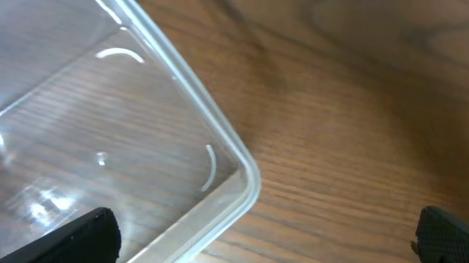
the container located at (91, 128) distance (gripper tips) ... 22.1 cm.
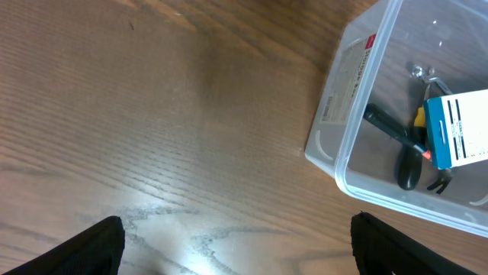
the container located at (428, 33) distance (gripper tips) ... 34.0 cm.
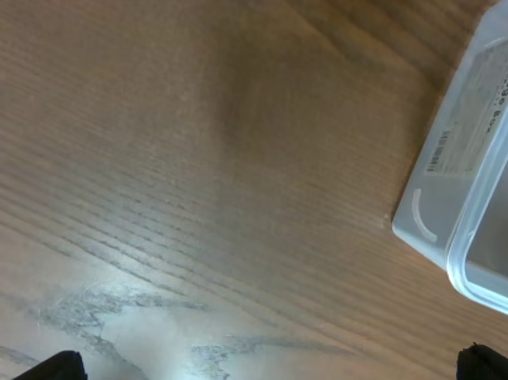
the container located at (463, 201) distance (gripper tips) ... 13.1 cm.
